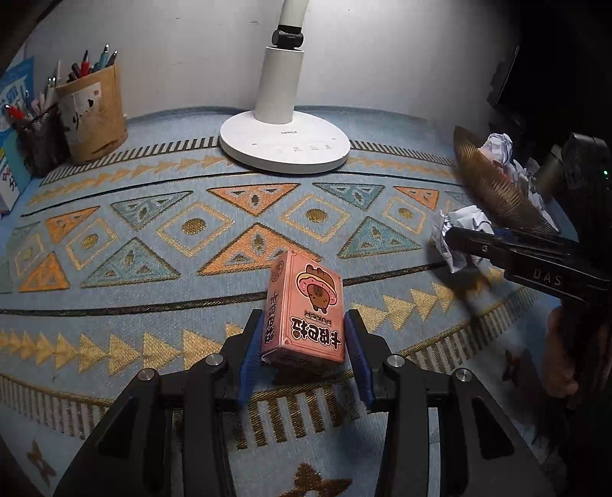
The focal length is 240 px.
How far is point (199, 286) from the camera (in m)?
0.139
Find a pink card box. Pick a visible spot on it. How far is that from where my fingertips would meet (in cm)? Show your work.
Where the fingertips would meet: pixel (302, 316), depth: about 13.1 cm
Pink card box: pixel (302, 314), depth: about 10.6 cm
Forward = object depth - fingertip depth = 10.6 - 13.1 = -2.5 cm
Right of the fingertips: about 0.0 cm
Down from the fingertips: about -0.8 cm
Distance = sqrt(forward^2 + right^2 + down^2) = sqrt((-2.5)^2 + 0.0^2 + (-0.8)^2) = 2.6 cm
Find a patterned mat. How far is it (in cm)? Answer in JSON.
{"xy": [153, 237], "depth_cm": 15.3}
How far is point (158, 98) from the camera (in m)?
0.240
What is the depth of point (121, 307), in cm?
11.6
